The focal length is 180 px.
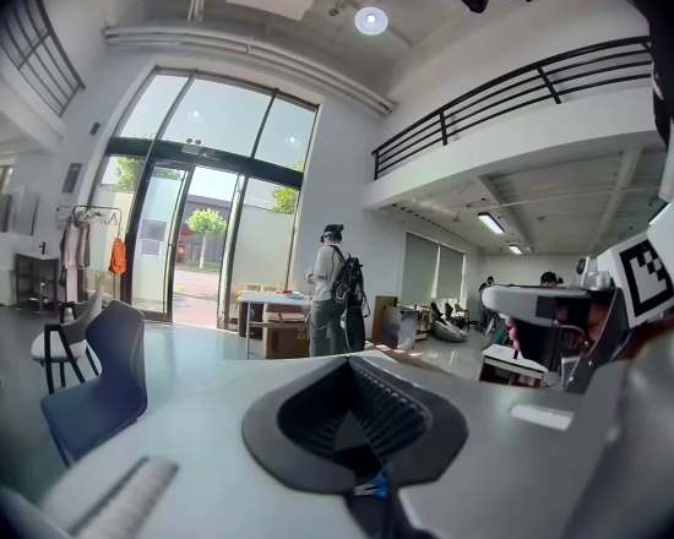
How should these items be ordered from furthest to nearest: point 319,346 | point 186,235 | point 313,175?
point 313,175 > point 186,235 > point 319,346

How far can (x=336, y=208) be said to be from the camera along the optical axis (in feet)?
10.148

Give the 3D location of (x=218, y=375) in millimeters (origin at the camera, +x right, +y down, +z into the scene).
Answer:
(-339, 301, 441)

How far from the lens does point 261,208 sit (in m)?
2.772

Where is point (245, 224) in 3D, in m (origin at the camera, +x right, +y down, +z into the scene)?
(-1.410, -0.684, 2.675)

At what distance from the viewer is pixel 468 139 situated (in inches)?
60.63

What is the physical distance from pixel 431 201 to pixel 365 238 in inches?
55.46

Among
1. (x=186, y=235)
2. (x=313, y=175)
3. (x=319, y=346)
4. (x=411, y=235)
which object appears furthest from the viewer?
(x=411, y=235)

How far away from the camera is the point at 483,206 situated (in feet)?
8.616

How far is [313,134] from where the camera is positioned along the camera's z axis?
2972 mm

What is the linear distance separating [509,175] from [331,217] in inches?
107.27

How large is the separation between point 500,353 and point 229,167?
4.174 metres

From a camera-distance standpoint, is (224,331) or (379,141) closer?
(224,331)

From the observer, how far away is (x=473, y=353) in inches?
116.63

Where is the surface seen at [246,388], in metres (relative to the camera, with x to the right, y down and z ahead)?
(-0.239, 0.313, 0.415)

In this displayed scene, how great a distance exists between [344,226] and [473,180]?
2121mm

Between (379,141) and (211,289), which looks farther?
(379,141)

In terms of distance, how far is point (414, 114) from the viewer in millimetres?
2577

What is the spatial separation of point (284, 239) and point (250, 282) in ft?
2.848

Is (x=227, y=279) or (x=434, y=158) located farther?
(x=227, y=279)

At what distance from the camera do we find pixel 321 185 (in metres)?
2.966

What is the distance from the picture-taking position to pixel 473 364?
2489mm

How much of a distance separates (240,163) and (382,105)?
315.2cm
